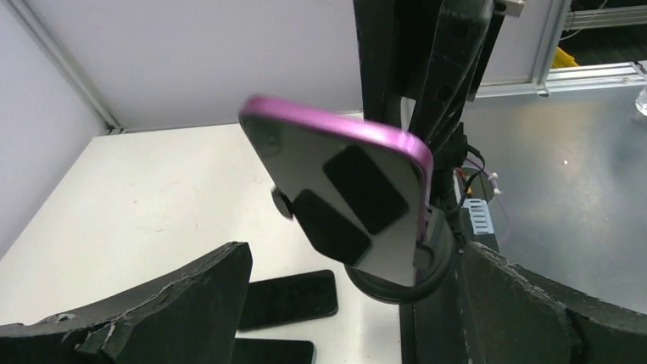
Question: Zoomed in at the top of this image and scrolling down, which of the purple phone at 349,165 or the black phone at 294,299 comes into view first?
Answer: The purple phone

Question: Compared with the purple phone at 349,165, does the black phone at 294,299 need the focus ring turned more toward infinity?
Answer: Yes

Question: To close the sideways distance to the black phone at 294,299, should the arm shift right or left as seen by the wrist camera?
Answer: Left

